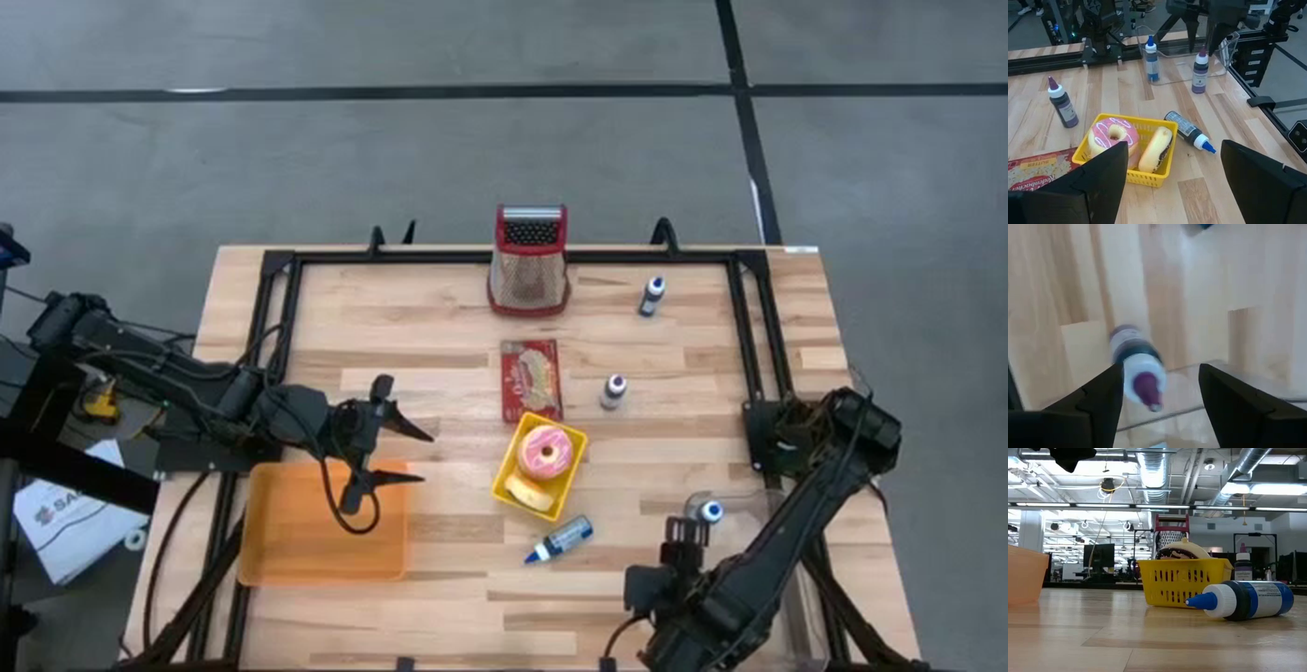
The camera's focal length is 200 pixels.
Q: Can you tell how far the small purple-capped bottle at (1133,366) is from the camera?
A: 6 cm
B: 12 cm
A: B
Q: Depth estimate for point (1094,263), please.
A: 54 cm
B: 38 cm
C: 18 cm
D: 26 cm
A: C
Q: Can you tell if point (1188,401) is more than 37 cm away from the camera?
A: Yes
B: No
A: B
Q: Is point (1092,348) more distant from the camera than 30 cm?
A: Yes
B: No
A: B
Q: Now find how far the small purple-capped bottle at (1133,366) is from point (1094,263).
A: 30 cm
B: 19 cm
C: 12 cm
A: C
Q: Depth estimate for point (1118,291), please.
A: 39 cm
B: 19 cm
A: B
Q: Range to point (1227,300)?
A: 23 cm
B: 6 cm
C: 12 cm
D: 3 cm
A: A
